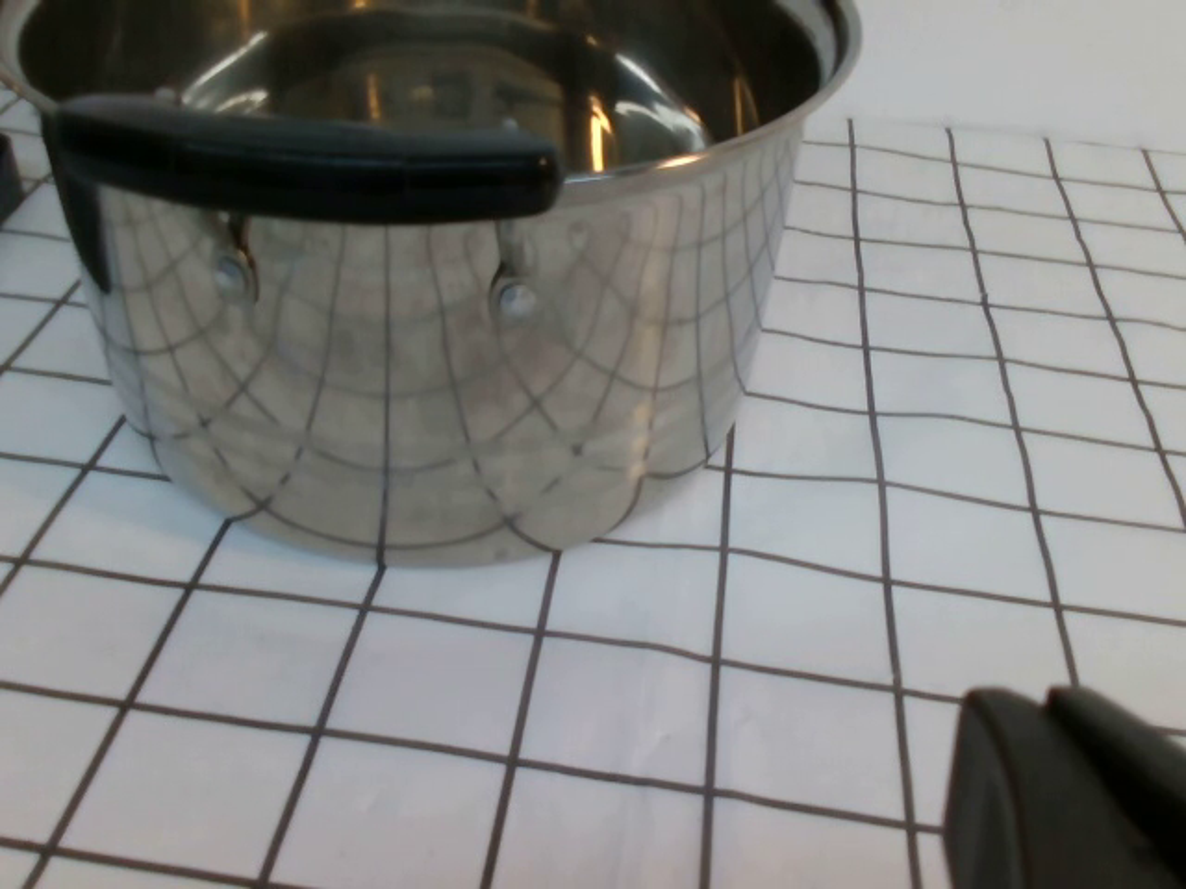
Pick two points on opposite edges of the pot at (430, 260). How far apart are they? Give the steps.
Physical size ≈ 18.2 cm
Edge pixels: (84, 281), (769, 281)
Size in the image = 769 - 84 = 685 px
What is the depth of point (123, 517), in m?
0.322
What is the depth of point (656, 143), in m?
0.399
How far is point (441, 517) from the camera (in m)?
0.302
